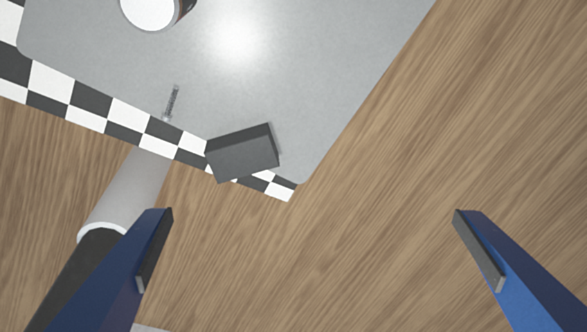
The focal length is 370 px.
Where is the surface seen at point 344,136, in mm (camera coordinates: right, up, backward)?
(174, 101, -1260)

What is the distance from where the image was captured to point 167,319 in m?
1.65

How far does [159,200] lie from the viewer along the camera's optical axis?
4.354ft

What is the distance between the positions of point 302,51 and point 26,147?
3.671ft

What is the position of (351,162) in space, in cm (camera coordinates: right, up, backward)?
(20.9, 1.1, -131.6)

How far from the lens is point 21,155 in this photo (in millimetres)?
1198

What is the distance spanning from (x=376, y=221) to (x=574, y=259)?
990 millimetres

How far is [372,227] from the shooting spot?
58.13 inches

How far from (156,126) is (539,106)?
1.29 metres

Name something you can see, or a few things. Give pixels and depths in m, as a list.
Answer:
- bolt (169,106): 0.498 m
- block (241,153): 0.506 m

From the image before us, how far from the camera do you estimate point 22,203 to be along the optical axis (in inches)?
50.67

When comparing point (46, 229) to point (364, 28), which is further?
point (46, 229)

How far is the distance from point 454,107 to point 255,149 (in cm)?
96.1

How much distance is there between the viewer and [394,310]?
174.5cm

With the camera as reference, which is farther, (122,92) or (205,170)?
(205,170)

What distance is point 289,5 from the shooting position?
45.7 centimetres

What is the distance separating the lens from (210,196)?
1.34m

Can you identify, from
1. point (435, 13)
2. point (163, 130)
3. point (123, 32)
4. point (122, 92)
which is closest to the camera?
point (123, 32)
